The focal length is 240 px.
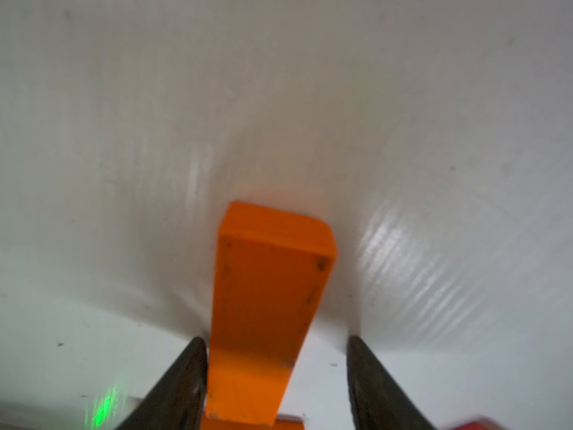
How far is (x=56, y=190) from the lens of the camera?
0.06m

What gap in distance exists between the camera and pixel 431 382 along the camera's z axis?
0.11 meters

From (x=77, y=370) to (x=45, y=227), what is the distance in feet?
0.25

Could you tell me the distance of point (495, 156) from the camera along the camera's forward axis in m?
0.06

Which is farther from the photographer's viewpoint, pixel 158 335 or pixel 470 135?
pixel 158 335

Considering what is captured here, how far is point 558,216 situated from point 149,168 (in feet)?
0.35

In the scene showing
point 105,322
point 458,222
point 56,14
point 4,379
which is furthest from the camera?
point 4,379

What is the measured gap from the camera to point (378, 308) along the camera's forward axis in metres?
0.09

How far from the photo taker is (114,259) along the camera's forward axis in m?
0.08

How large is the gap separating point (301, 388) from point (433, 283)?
7.4cm

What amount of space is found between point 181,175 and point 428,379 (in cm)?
12.2

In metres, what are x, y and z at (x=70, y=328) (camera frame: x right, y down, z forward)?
(-0.086, 0.042, 0.093)

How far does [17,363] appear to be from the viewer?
4.15 inches

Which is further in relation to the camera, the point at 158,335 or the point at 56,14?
the point at 158,335

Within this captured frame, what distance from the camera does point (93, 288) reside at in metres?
0.08

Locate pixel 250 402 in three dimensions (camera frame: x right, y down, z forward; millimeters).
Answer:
(-13, 65, 90)

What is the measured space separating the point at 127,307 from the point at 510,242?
0.409 ft

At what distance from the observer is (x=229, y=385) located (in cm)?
8.5

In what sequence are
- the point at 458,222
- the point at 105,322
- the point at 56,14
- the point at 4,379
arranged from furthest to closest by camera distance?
the point at 4,379
the point at 105,322
the point at 458,222
the point at 56,14

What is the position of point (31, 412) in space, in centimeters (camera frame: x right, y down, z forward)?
(-14.3, 10.3, 12.9)

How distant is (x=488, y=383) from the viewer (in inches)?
4.13

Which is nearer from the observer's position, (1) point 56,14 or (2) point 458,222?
(1) point 56,14

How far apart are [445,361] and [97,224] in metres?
0.13
